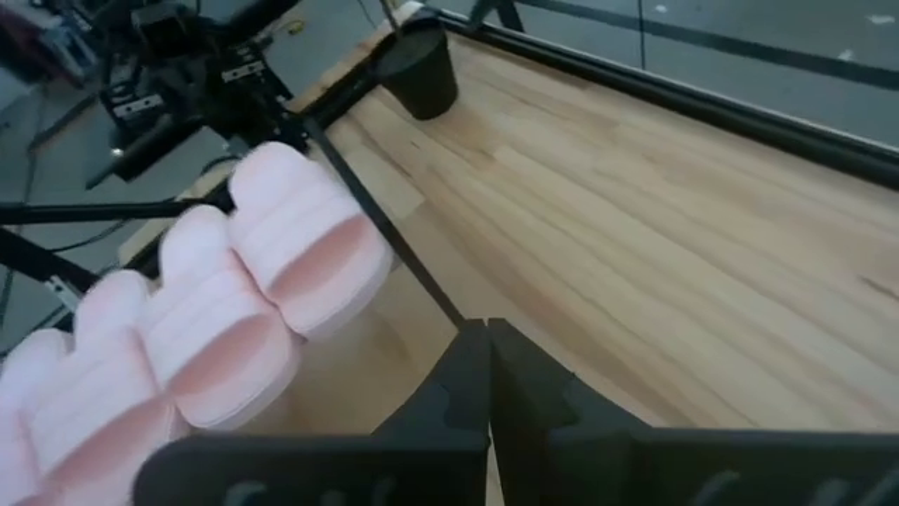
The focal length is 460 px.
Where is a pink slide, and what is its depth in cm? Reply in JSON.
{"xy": [311, 245], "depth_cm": 31.6}
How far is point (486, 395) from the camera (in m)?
0.069
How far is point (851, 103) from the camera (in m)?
1.406
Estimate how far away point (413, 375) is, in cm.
44.8
